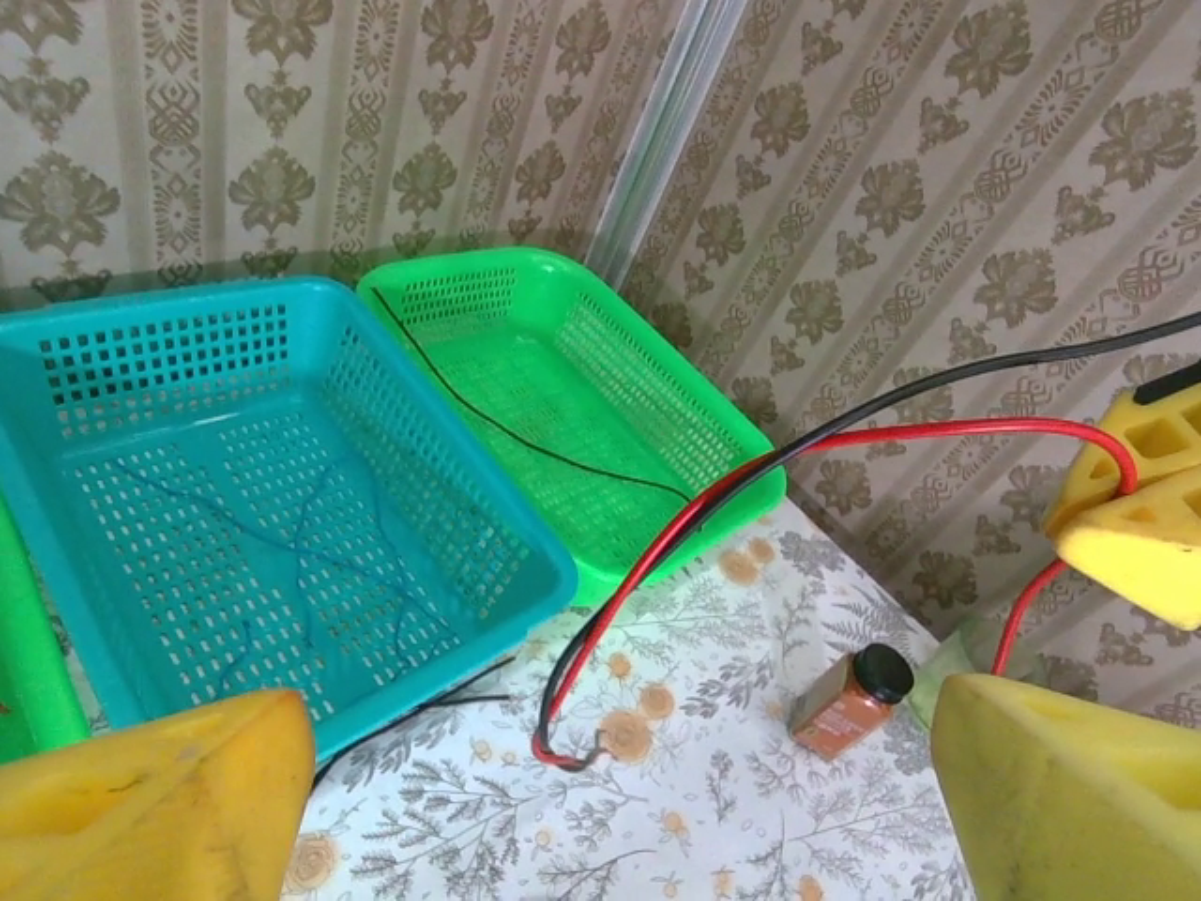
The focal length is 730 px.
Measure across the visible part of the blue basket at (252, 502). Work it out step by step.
Actual size ~ 26.2 cm
Opposite edges: (53, 592), (439, 399)
Size in pixels = sqrt((439 - 53)**2 + (592 - 399)**2) = 432 px
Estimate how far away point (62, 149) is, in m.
0.449
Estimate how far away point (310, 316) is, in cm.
59.7
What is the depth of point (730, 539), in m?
0.714
